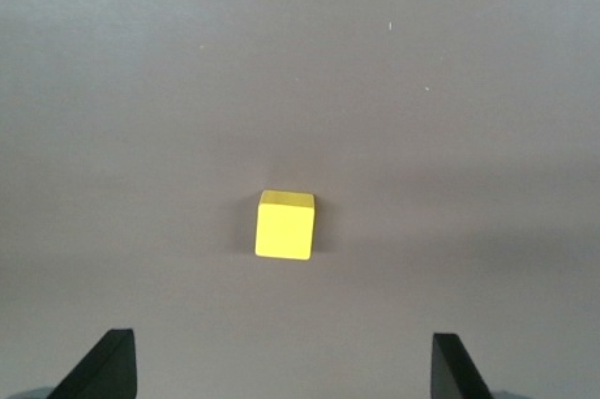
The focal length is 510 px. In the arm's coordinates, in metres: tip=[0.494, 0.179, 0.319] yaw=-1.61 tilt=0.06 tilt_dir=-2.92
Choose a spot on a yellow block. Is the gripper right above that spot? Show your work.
Yellow block: at (285, 213)
Going straight down, the gripper lands at: (301, 166)
Error right in the picture ≈ -0.015 m
Error up in the picture ≈ -0.033 m
Picture right, in the arm's axes = (cos(yaw), sin(yaw)) = (cos(-1.61), sin(-1.61)) = (-0.039, -0.999)
Picture up, in the arm's axes = (-sin(yaw), cos(yaw)) = (0.999, -0.039)
Move = error right · picture right + error up · picture up = -0.015 · (-0.039, -0.999) + (-0.033) · (0.999, -0.039) = (-0.032, 0.016) m
Goal = tip + move = (0.494, 0.179) + (-0.032, 0.016) = (0.462, 0.195) m
Distance to move = √((-0.032)² + 0.016²) = 0.036 m
Lined up (within 0.02 m)? 0.036 ≥ 0.02, so no
